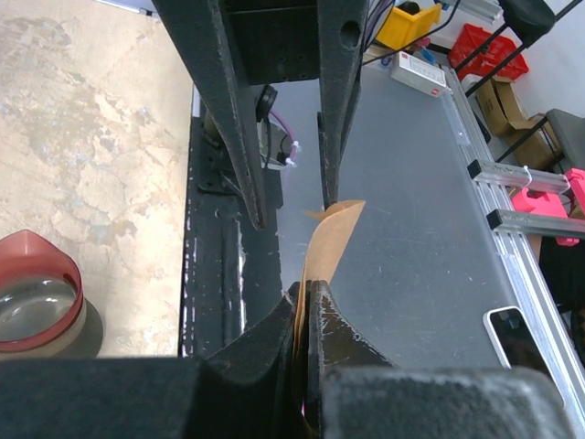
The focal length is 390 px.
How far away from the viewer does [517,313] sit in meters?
0.566

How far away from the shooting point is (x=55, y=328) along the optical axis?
0.897ft

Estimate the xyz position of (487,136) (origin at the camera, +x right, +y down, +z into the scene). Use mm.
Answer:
(1229, -521, 2360)

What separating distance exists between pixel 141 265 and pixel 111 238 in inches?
1.75

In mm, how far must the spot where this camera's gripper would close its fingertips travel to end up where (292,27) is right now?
114

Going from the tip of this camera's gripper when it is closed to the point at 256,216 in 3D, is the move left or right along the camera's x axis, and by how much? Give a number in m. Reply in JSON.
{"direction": "left", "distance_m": 0.023}

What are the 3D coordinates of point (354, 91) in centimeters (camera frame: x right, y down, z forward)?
(2.6, -5.3, 16.3)

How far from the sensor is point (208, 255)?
469mm

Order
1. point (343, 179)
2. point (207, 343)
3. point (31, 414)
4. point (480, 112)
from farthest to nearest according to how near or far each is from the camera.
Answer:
point (480, 112)
point (343, 179)
point (207, 343)
point (31, 414)

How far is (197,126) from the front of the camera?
56.4cm

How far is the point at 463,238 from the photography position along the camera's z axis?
624 mm

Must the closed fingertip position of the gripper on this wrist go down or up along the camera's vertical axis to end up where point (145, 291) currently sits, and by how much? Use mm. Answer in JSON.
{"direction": "down", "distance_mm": 49}

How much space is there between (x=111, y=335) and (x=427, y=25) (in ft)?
2.705

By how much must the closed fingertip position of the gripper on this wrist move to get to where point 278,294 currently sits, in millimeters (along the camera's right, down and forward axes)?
(-23, 62, 320)

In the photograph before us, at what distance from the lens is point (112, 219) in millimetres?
460

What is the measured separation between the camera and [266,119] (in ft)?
1.615

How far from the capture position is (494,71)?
6.610ft

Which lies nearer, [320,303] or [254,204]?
[320,303]

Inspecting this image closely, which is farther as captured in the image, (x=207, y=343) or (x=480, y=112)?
(x=480, y=112)

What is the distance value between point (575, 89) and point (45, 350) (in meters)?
2.877

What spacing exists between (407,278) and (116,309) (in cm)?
36.3

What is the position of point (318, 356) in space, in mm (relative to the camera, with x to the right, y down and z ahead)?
(6, 29, 82)

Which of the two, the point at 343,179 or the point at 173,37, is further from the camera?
the point at 343,179

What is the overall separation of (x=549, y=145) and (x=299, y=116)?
1.954 meters

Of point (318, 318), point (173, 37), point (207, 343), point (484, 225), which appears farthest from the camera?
point (484, 225)

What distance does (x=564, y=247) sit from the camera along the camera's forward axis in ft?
2.805

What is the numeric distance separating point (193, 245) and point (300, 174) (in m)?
0.192
